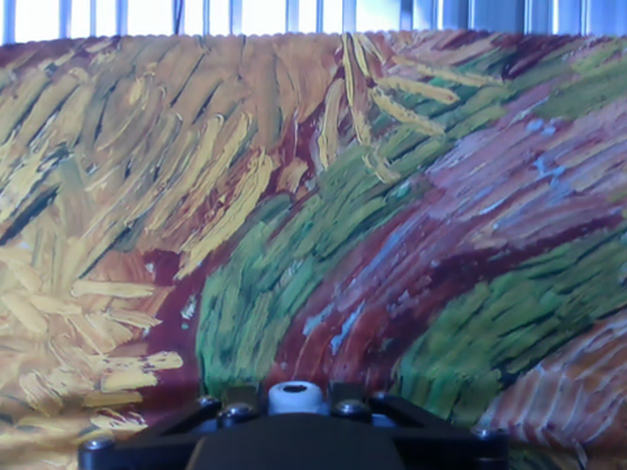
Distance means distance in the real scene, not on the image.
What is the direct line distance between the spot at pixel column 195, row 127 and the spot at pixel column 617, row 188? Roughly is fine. 12 in
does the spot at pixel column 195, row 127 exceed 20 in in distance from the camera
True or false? false
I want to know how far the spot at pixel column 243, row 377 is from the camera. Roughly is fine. 16 in
